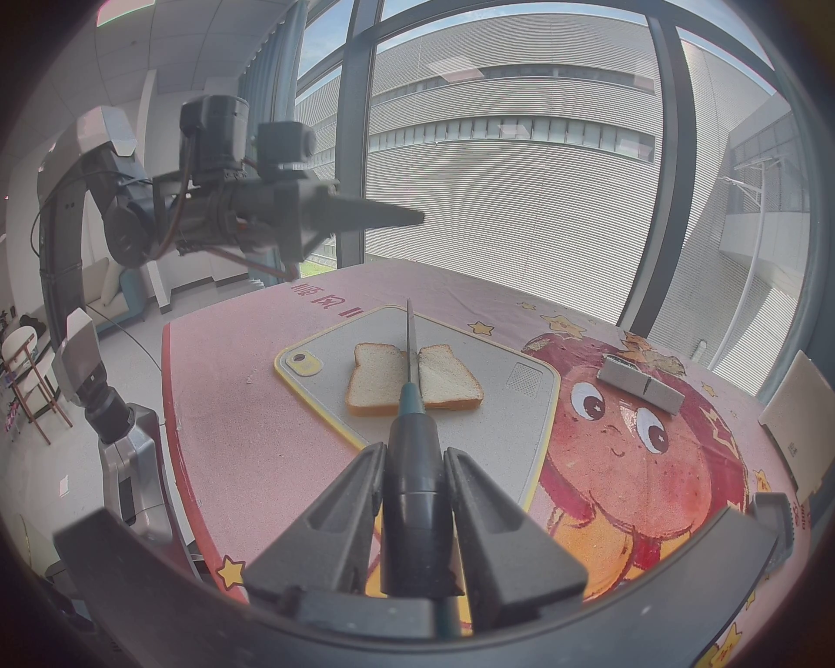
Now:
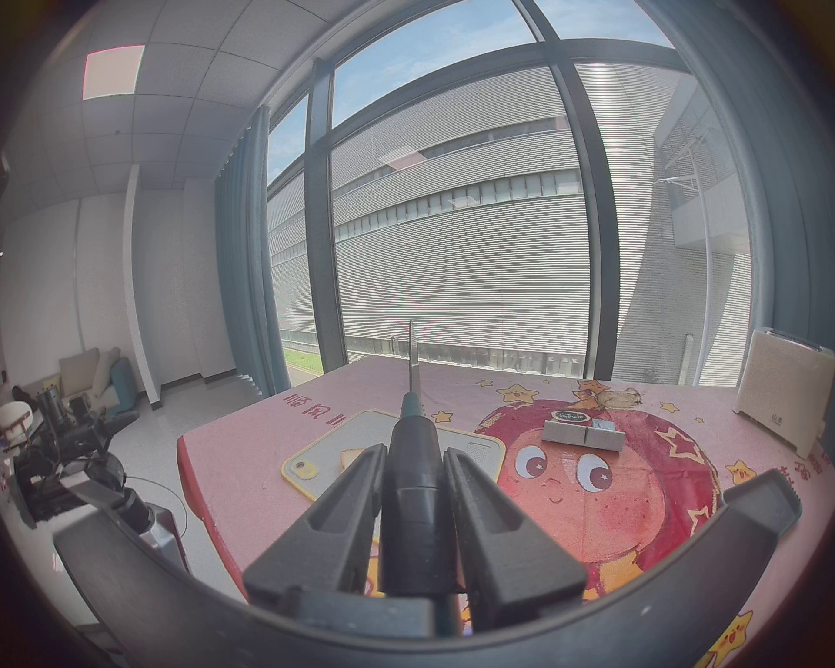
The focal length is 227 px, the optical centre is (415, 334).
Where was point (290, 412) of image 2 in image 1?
[296, 300]
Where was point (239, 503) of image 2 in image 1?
[214, 400]
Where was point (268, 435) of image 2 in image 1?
[267, 322]
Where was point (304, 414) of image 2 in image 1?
[313, 303]
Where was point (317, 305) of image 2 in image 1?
hidden
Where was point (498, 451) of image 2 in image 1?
[551, 378]
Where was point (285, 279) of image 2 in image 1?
hidden
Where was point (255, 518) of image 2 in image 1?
[230, 421]
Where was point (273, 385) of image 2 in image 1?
hidden
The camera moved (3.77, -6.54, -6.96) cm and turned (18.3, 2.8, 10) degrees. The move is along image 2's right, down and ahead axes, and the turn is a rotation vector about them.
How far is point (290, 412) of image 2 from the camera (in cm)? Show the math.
Same point in image 1: (296, 300)
Lens distortion: too large to triangulate
Depth: about 41.4 cm
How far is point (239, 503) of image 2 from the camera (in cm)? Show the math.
Same point in image 1: (214, 400)
Lens distortion: too large to triangulate
Depth: about 19.0 cm
